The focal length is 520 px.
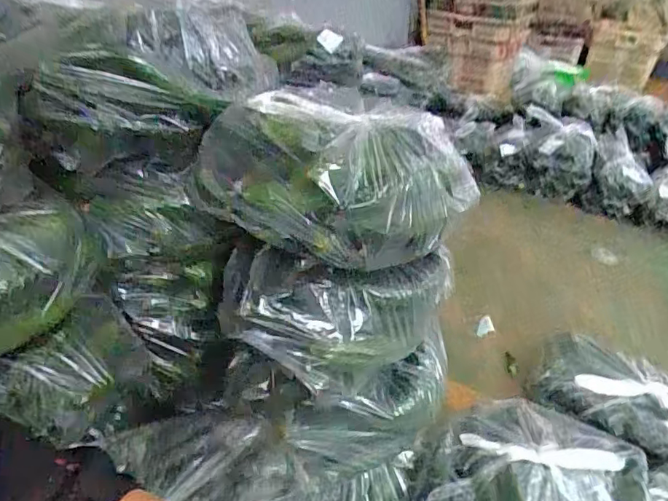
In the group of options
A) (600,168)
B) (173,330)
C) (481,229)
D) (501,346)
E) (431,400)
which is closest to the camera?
(431,400)

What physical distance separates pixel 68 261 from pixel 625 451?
77.0cm

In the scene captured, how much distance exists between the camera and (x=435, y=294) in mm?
627

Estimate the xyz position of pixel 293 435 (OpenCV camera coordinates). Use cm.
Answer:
(-4.6, 21.3, 59.9)

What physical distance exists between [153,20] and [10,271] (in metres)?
0.31

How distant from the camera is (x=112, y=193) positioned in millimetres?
600

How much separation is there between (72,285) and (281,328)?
0.754ft

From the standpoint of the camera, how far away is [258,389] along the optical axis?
63.6 centimetres

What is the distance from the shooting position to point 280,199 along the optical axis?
0.51 meters

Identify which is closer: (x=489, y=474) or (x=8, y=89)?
(x=8, y=89)

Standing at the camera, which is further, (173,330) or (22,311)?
(173,330)

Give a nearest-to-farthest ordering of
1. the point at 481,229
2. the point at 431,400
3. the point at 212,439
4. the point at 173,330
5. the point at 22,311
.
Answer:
1. the point at 22,311
2. the point at 212,439
3. the point at 431,400
4. the point at 173,330
5. the point at 481,229

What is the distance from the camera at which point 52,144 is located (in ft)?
1.85

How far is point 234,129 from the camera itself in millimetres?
550

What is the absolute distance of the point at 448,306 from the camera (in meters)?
1.13

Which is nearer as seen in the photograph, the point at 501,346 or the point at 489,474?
the point at 489,474

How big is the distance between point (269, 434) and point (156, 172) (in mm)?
325

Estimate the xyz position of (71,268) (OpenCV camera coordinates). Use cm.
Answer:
(-27.9, 1.9, 55.0)

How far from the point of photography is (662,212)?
1703 millimetres

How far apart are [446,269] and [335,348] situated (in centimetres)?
20.6

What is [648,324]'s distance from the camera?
4.332 feet

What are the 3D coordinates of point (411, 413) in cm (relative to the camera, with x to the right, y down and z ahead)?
(9.5, 19.9, 63.1)

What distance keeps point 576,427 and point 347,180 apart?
23.59 inches
